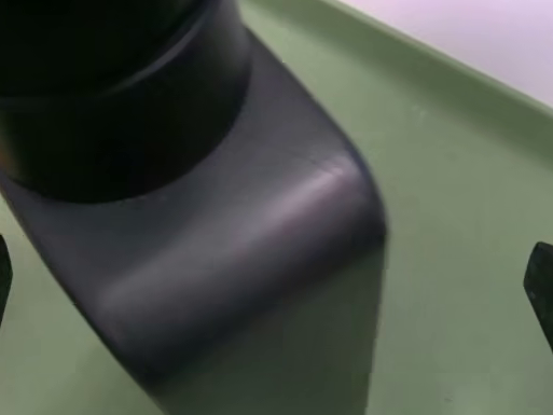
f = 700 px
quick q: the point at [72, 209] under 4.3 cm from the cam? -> No
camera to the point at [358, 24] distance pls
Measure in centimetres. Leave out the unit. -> 20.8
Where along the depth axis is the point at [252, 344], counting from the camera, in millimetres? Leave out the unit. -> 77
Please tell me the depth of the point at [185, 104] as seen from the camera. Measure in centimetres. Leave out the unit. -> 6.7
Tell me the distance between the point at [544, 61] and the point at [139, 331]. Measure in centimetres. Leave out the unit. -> 17.5
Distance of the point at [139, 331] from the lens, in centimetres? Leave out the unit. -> 6.8
